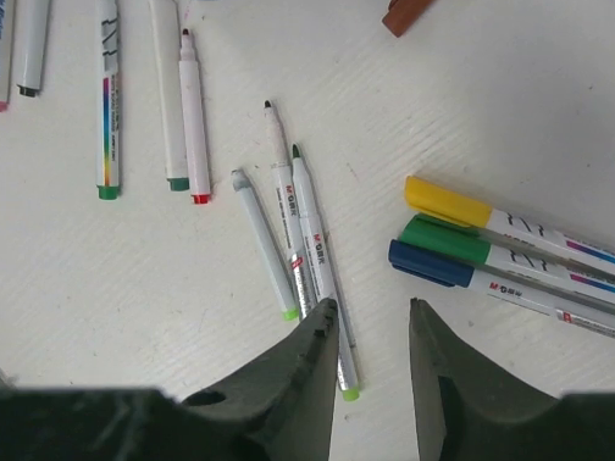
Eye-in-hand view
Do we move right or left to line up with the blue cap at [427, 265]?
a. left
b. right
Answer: b. right
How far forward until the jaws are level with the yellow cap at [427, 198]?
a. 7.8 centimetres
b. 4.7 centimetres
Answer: a. 7.8 centimetres
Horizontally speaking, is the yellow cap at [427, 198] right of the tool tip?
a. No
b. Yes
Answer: b. Yes
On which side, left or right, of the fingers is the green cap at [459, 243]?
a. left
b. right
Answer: b. right
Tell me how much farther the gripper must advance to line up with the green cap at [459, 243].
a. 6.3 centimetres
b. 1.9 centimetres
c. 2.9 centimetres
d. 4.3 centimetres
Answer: a. 6.3 centimetres
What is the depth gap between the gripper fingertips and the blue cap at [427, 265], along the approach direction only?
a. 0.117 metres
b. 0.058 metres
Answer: b. 0.058 metres
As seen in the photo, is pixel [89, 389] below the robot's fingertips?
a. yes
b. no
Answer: a. yes
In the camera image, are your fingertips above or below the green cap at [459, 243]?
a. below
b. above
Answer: a. below
